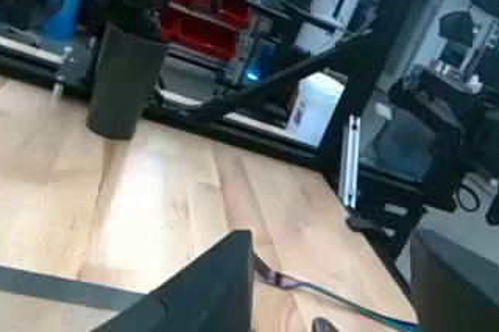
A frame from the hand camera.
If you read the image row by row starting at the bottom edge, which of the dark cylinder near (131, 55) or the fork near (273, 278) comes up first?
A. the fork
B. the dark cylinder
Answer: A. the fork
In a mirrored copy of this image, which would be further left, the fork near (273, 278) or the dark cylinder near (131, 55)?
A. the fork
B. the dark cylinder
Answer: A. the fork
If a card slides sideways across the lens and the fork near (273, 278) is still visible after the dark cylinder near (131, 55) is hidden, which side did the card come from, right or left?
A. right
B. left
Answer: B. left
